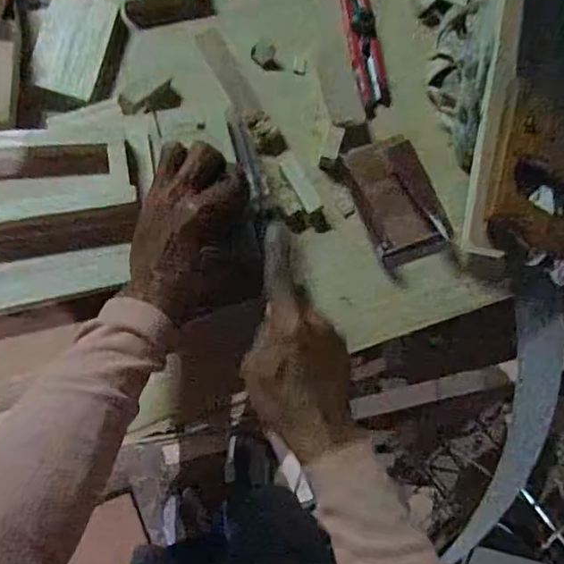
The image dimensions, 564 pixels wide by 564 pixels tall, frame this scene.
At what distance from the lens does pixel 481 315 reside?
521mm

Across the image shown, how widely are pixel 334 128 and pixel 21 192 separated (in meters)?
0.277

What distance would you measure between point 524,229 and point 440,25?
22.6 cm

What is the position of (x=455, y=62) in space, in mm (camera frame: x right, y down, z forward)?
(166, -208, 562)

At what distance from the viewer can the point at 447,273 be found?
509mm

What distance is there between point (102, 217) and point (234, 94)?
18.3 centimetres

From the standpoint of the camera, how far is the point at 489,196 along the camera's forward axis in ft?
1.625

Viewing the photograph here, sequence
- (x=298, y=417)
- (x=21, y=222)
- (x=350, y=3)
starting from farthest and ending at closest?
(x=350, y=3)
(x=21, y=222)
(x=298, y=417)

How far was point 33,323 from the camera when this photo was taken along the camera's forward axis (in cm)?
43.1

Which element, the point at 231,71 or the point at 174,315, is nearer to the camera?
the point at 174,315

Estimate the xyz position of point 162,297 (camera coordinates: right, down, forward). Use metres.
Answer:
(-0.086, 0.012, 0.395)

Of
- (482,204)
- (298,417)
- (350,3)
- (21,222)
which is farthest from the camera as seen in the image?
(350,3)

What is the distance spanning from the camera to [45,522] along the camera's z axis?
28.0 cm

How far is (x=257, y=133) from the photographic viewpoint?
0.510 metres

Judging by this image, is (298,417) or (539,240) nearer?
(298,417)

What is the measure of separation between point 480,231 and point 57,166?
357mm

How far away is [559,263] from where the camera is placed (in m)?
0.524

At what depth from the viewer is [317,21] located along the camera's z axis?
55.8cm

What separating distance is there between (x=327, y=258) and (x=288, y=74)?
17.9cm

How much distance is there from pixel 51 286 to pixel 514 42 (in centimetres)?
47.1

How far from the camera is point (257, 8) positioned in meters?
0.557

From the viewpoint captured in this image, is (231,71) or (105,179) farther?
(231,71)

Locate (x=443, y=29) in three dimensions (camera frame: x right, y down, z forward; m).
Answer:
(0.158, -0.244, 0.576)
